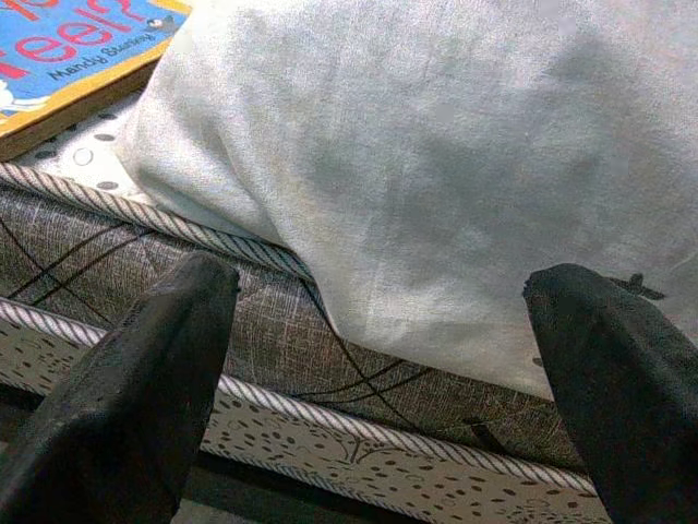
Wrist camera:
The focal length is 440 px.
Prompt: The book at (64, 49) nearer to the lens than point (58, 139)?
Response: No

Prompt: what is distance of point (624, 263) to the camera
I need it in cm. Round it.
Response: Approximately 12 centimetres

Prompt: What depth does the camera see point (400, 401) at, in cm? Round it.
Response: Approximately 20 centimetres

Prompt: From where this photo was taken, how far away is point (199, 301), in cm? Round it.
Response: Approximately 8 centimetres

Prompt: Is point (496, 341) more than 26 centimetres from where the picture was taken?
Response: No

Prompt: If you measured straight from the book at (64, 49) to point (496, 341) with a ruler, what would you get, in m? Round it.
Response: Approximately 0.26 metres

